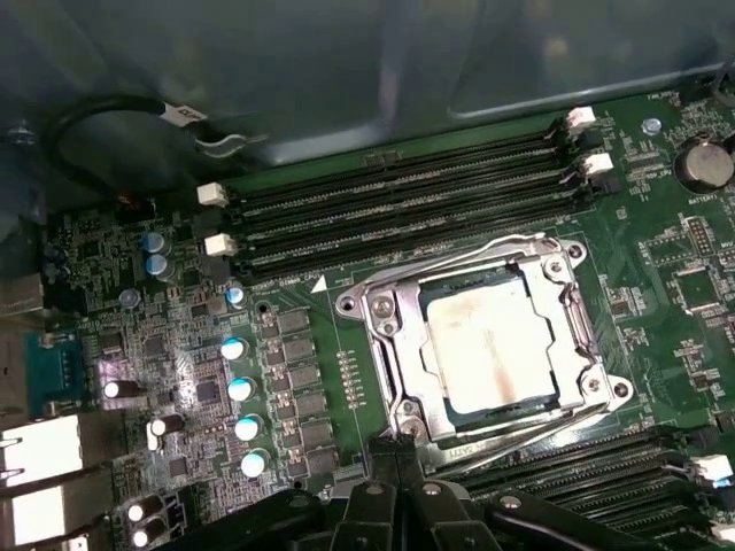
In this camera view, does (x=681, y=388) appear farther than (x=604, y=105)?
No

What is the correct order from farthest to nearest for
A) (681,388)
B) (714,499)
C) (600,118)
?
(600,118)
(681,388)
(714,499)

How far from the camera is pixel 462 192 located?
18.7 centimetres

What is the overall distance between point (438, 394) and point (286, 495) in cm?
7.4

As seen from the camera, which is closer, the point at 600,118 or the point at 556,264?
the point at 556,264

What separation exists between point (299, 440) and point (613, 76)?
19.1 centimetres

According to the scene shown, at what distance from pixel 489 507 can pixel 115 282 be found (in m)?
0.154

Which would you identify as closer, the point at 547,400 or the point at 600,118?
the point at 547,400

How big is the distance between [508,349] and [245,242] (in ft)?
0.348

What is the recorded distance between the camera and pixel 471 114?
0.616 ft

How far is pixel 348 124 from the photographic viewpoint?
17.9 cm

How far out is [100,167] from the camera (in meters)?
0.157

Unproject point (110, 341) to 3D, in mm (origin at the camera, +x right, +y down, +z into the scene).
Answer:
(-96, 23, 171)

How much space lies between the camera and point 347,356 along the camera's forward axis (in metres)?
0.173

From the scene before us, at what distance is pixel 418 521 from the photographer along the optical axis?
0.099 m

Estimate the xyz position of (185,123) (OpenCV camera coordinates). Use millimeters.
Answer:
(-60, -52, 150)

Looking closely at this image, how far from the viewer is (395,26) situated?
0.132 meters

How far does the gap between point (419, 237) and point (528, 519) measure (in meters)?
0.108

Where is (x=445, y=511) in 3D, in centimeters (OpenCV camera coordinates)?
(1.8, 5.1, 10.1)

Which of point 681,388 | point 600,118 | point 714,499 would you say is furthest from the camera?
point 600,118

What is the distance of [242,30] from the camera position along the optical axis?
0.122m

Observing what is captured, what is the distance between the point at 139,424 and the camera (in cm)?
16.6

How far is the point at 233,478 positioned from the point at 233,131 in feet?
0.413
